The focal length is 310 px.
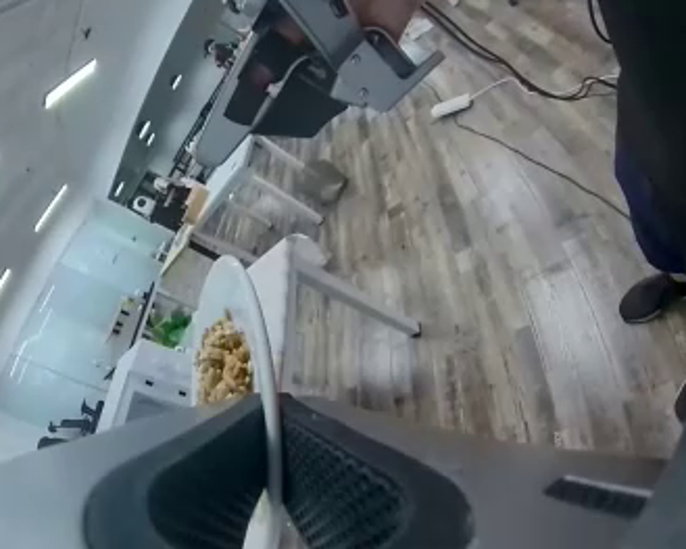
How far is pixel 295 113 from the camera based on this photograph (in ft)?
0.737

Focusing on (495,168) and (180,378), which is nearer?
(180,378)

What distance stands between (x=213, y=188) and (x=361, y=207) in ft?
3.539

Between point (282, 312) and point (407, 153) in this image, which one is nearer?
point (282, 312)

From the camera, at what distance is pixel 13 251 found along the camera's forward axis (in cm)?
363.6

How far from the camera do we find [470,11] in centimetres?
187.6

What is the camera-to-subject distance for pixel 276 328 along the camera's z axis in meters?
0.757

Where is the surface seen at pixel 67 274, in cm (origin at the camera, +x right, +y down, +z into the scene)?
(-507.8, 10.2, 444.3)

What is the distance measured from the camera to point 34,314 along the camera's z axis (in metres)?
3.931

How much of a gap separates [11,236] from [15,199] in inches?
29.05

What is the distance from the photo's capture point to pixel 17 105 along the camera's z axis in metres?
2.407

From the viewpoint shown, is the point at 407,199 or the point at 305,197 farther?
the point at 305,197

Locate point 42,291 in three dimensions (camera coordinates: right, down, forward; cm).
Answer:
(-538.7, 43.9, 408.7)

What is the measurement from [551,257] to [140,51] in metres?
5.514

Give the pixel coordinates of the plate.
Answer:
[259, 345]

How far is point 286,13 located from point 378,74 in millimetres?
70

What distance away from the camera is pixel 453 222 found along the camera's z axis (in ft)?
4.763

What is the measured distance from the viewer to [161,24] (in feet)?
10.666
